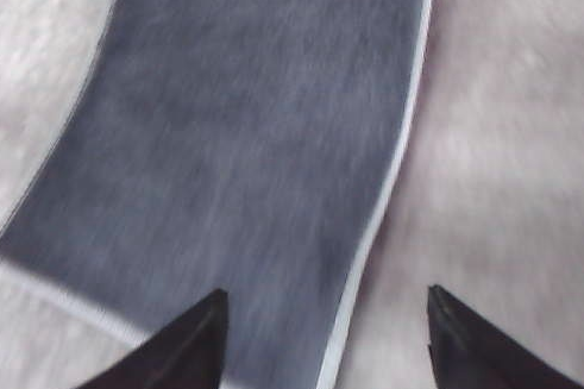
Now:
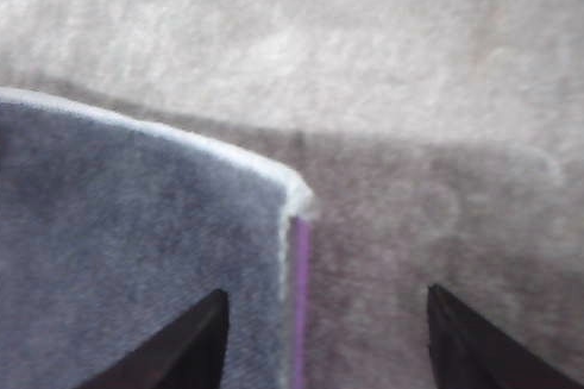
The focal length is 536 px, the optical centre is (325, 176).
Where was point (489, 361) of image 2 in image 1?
on the gripper
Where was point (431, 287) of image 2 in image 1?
on the gripper
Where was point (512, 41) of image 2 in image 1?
out of view
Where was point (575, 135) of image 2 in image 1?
out of view
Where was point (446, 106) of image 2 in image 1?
out of view
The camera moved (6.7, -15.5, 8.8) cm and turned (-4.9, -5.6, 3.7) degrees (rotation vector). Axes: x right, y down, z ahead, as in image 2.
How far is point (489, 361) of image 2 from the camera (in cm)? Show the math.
Match in image 1: it moves with the camera, so can't triangulate
Depth ≈ 8.9 cm
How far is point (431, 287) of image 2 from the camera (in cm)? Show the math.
Match in image 1: it moves with the camera, so can't triangulate
Depth ≈ 12.7 cm
